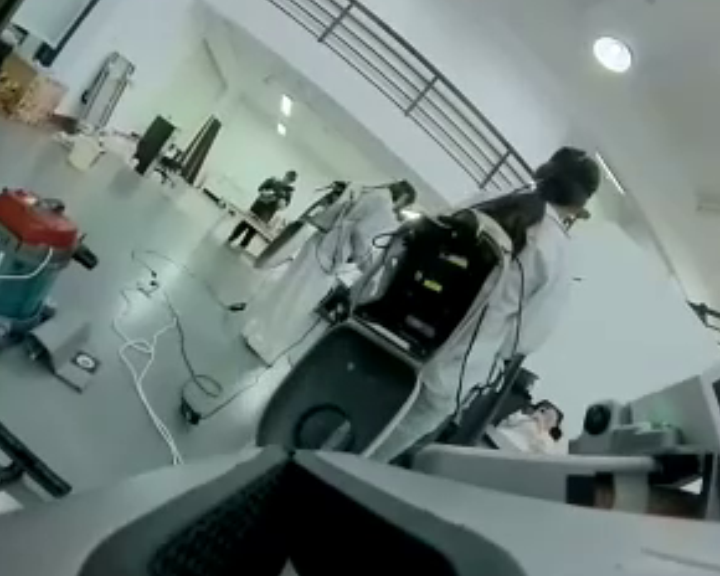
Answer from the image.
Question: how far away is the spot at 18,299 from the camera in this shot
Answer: 84 centimeters

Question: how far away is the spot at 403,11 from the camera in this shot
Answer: 463 centimeters

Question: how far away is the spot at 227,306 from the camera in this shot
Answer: 286 centimeters

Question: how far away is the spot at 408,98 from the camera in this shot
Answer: 504 centimeters

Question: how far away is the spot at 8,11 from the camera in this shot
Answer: 171 centimeters

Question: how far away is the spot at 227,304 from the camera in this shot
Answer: 289 centimeters

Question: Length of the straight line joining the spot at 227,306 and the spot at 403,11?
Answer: 479 centimeters

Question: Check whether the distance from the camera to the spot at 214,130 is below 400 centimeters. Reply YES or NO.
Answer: NO

